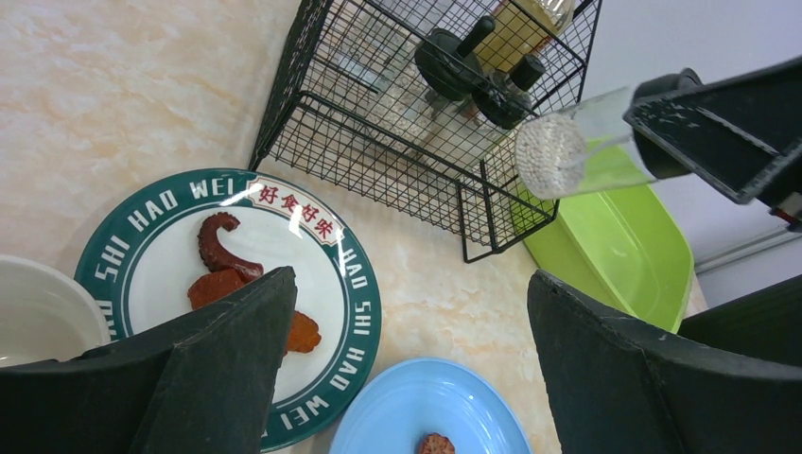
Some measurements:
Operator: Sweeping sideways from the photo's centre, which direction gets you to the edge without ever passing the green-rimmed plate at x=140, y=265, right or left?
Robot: right
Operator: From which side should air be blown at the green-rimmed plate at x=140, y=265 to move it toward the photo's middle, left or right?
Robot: left
